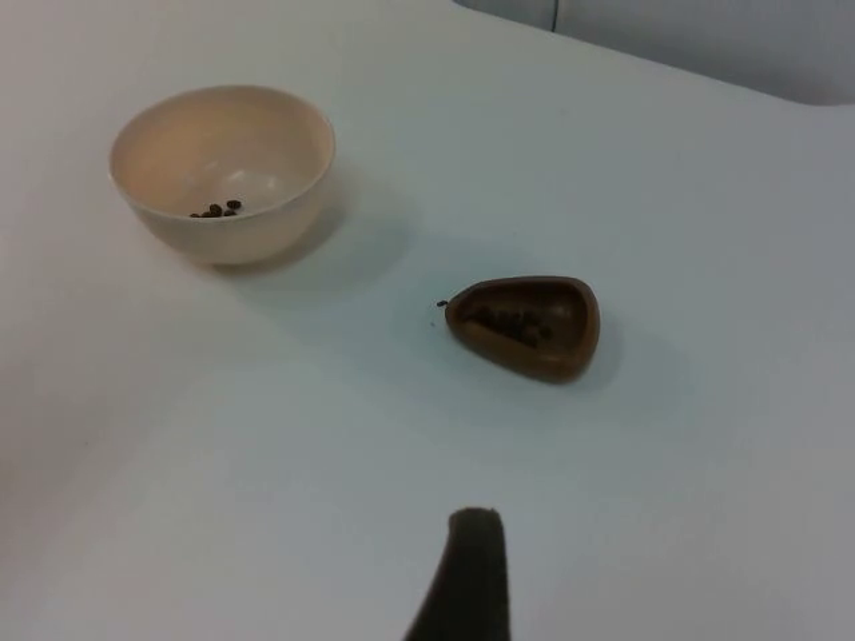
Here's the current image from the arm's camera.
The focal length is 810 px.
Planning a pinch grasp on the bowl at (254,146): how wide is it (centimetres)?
13.4 centimetres
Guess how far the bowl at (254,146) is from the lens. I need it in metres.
0.594 metres
